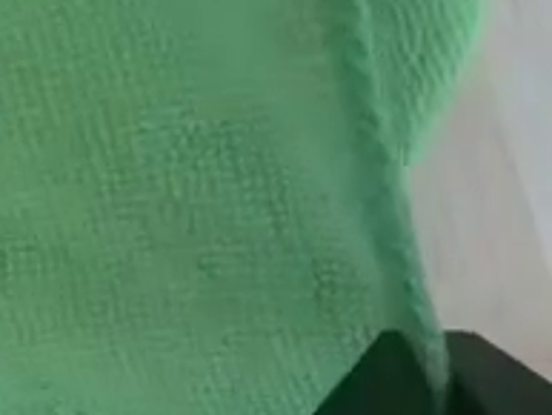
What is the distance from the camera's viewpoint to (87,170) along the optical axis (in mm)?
157

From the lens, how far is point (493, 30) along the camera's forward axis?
0.171m

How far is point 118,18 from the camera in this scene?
150mm

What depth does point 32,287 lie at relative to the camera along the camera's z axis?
0.162m

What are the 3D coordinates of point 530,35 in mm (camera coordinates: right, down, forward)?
(49, -33, 174)

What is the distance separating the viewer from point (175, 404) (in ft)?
0.570

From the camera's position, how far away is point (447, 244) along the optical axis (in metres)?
0.188

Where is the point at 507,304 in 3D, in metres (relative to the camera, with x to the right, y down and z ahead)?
(0.050, 0.021, 0.198)

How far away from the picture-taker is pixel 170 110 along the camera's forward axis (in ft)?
0.512

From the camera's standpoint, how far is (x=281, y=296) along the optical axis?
16.9 centimetres

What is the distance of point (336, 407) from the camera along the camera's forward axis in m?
0.082

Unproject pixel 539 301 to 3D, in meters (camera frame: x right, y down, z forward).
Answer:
(0.058, 0.021, 0.200)

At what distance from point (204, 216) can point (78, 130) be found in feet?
0.084
